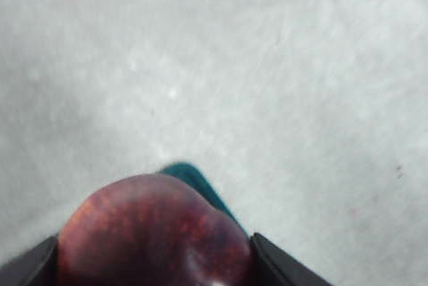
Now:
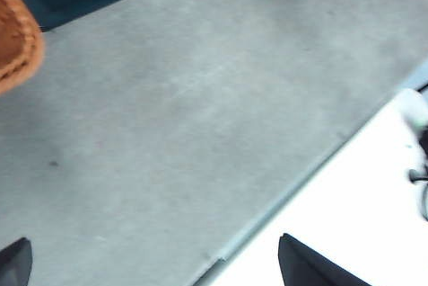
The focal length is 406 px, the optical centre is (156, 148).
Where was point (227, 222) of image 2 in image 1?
out of view
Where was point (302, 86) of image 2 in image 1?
out of view
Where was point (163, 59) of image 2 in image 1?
out of view
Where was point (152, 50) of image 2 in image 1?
out of view
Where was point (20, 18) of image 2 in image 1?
out of view
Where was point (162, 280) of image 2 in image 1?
out of view
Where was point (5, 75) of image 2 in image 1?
out of view
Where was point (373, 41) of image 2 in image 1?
out of view
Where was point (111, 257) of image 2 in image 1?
out of view
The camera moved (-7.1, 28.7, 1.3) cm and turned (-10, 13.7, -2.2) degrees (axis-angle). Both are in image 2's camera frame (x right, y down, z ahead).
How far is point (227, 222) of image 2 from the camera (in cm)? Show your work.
Same point in image 1: out of view, so can't triangulate
Depth by eye ≈ 38.3 cm
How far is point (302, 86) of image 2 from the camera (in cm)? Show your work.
Same point in image 1: out of view, so can't triangulate
Depth by eye ≈ 46.2 cm
